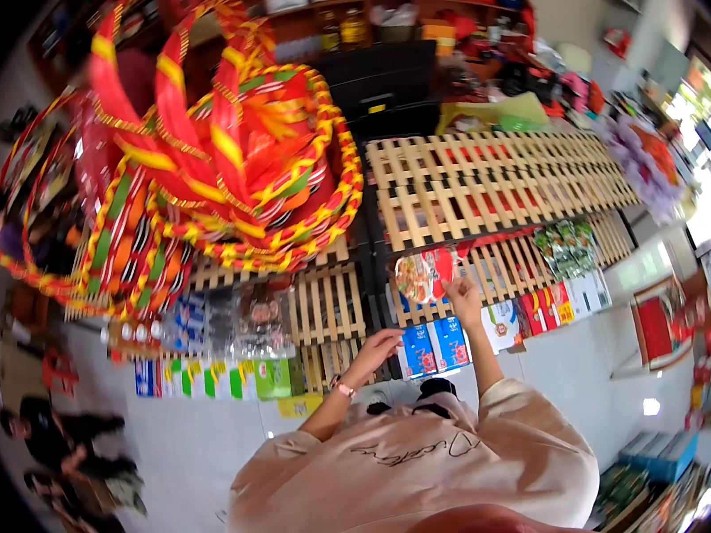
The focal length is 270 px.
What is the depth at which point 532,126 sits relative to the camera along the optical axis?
1130 mm

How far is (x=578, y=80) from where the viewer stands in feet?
4.617

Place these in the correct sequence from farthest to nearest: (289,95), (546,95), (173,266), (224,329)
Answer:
(546,95), (224,329), (289,95), (173,266)

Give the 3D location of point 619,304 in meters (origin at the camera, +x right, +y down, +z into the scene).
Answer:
(1.946, 0.280, 1.286)

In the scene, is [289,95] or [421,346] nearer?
[289,95]

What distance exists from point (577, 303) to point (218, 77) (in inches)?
52.57

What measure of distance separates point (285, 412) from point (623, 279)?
3.313 metres

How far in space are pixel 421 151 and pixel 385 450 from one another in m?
0.631

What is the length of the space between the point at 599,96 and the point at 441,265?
8.438ft

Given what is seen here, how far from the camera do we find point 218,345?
78.4 cm

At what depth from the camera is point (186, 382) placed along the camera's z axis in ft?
3.052

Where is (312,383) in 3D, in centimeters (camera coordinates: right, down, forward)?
(-18.2, 47.9, 103.7)

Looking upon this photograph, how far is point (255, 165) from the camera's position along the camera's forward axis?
42.0 cm

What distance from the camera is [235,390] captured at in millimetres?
909

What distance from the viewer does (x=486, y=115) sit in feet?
3.885

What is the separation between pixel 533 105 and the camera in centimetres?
96.8

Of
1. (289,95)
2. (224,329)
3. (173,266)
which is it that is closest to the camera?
(173,266)

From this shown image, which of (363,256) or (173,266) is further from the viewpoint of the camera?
(363,256)

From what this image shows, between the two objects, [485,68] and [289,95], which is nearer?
[289,95]

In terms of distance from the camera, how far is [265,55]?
16.81 inches

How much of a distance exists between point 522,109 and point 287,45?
5.282 feet

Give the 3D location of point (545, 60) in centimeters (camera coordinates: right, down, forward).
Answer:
(157.2, -176.7, 136.7)

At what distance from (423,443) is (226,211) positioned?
351mm
